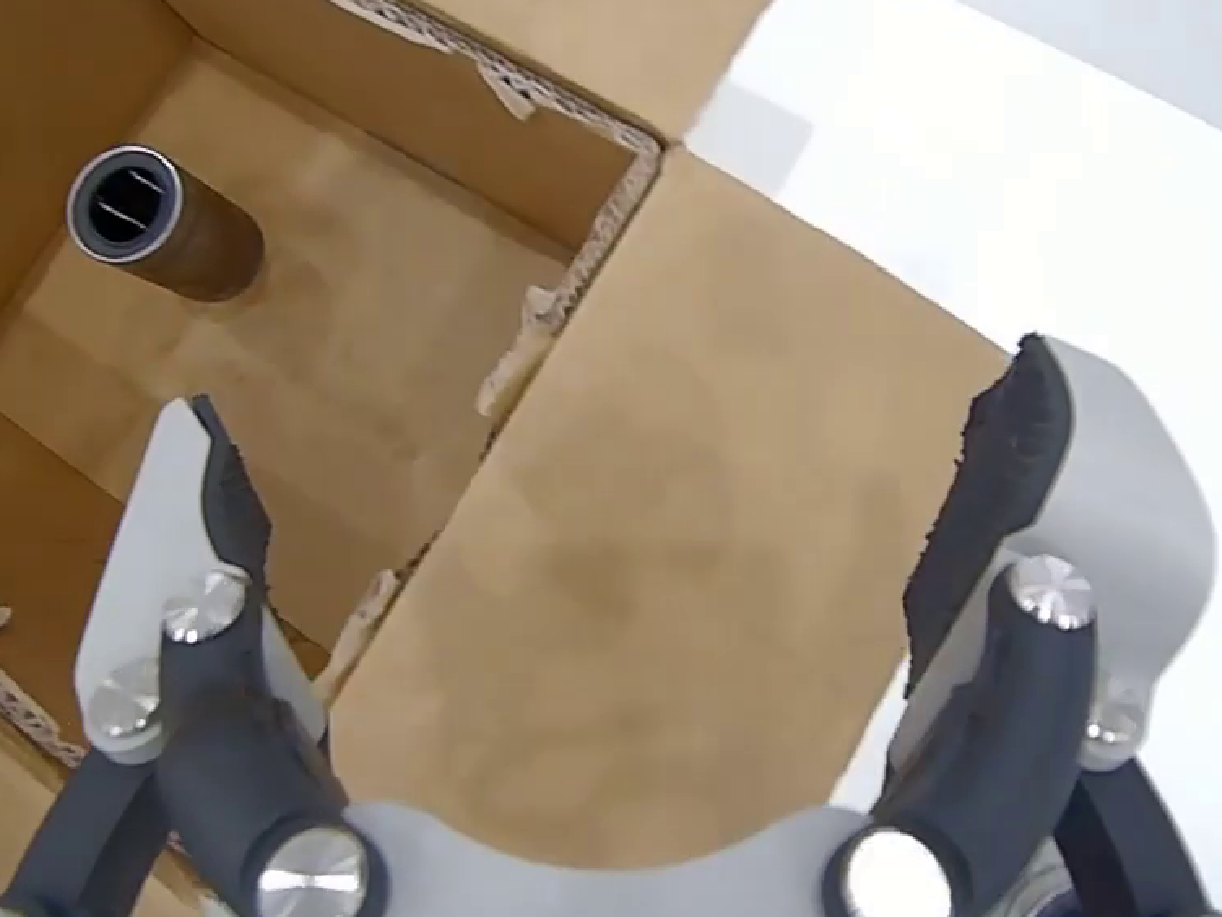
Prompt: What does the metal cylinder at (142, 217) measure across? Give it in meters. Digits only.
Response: 0.05

